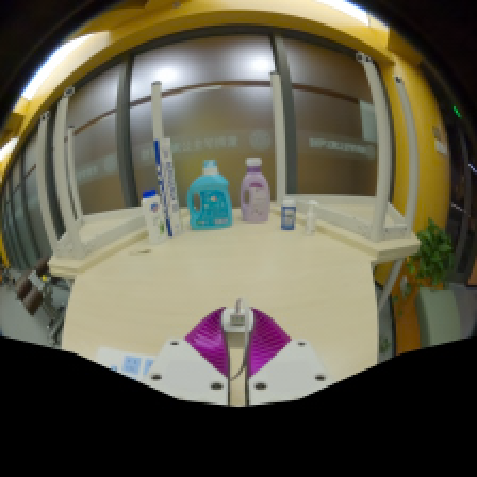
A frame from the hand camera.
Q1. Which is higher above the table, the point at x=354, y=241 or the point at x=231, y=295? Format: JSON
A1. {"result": "point at x=354, y=241"}

